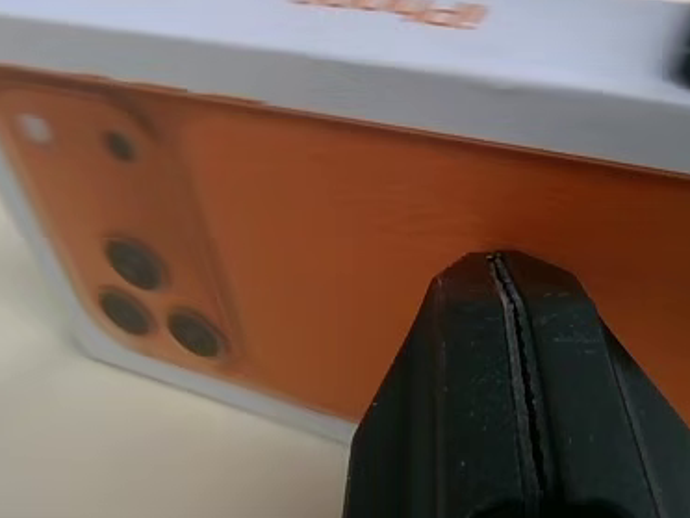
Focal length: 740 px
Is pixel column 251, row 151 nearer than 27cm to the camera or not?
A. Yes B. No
A
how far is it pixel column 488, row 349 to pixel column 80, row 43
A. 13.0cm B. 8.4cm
B
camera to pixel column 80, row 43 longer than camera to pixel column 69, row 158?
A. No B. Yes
A
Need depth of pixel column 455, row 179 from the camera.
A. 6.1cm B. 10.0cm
B
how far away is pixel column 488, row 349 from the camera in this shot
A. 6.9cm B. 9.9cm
A
